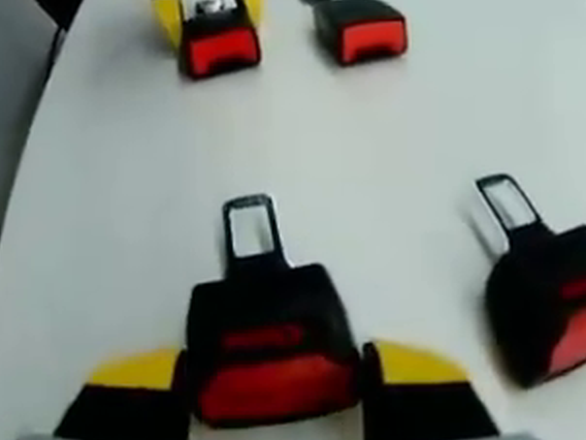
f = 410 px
[request] Give me the depth of the spot at <245, 136>. Roughly is fine. Say it as you would aloud.
[reply] twenty-one centimetres
[request] Would you say the spot at <540, 431> or the spot at <406, 8> is farther from the camera?
[reply] the spot at <406, 8>
[request] depth from camera for the spot at <309, 309>
Roughly is fine. Say it as you would aloud.
[reply] twelve centimetres
[request] What is the true 3D distance from the spot at <309, 309> to the spot at <245, 136>? Roughly is fine. Say it as you would aloud.
[reply] twelve centimetres
[request] From this vantage point, how far off is the spot at <449, 235>? Roughly is fine. Say it as you would aloud.
[reply] sixteen centimetres
[request] Find which of the spot at <451, 322> and the spot at <414, 76> lies farther from the camera.
[reply] the spot at <414, 76>
